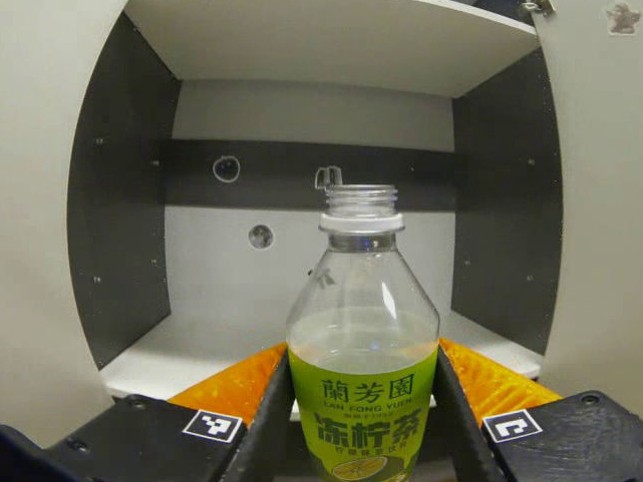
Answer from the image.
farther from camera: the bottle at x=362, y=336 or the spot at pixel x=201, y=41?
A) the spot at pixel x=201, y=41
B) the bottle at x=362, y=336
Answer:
A) the spot at pixel x=201, y=41
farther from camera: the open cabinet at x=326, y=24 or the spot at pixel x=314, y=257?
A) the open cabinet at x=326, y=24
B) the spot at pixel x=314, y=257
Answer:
B) the spot at pixel x=314, y=257
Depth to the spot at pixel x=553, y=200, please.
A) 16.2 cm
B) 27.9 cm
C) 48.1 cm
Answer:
B) 27.9 cm
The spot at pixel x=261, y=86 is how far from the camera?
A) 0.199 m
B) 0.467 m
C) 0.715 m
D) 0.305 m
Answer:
B) 0.467 m
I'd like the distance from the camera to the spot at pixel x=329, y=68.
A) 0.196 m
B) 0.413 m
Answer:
B) 0.413 m
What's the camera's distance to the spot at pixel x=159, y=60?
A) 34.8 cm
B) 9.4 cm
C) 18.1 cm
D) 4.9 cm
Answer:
A) 34.8 cm
